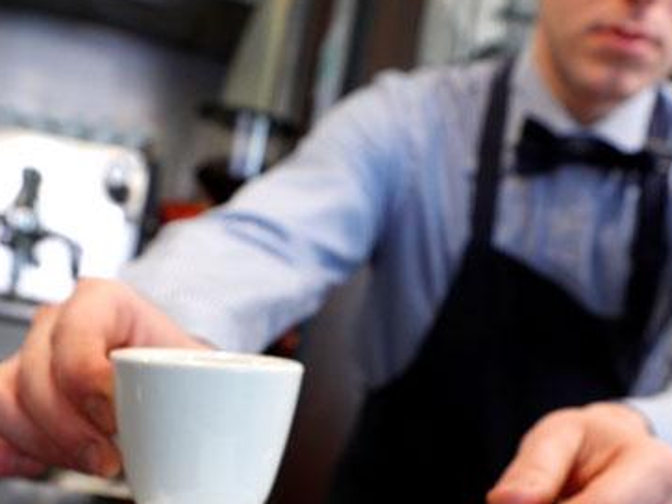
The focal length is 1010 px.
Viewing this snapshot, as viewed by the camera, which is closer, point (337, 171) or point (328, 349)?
point (337, 171)

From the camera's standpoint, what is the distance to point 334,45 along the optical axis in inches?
95.9

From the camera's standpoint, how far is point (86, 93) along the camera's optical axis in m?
2.94

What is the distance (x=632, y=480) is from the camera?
0.61 m

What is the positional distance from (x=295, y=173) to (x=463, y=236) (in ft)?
0.91

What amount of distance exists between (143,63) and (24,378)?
96.0 inches

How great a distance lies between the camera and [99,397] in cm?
61

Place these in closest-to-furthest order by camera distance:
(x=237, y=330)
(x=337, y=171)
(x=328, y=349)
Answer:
(x=237, y=330) < (x=337, y=171) < (x=328, y=349)

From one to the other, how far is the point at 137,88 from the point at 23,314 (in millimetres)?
1240

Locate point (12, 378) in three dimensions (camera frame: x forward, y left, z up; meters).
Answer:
(0.68, 0.22, -0.09)

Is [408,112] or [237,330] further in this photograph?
[408,112]

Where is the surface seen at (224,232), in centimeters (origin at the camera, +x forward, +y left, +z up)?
(104, 12, 2)

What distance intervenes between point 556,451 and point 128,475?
0.28m

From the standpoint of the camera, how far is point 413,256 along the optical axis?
4.47 ft

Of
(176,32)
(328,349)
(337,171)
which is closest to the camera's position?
(337,171)

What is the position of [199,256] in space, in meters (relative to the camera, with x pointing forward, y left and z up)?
(0.97, 0.13, -0.01)

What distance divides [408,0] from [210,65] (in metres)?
0.90

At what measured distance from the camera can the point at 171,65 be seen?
3009 millimetres

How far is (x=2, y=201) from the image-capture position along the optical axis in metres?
2.28

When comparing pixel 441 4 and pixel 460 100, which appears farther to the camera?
pixel 441 4

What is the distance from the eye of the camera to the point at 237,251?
3.38 ft

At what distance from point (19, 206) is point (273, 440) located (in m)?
1.94

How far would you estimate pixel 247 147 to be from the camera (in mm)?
2287
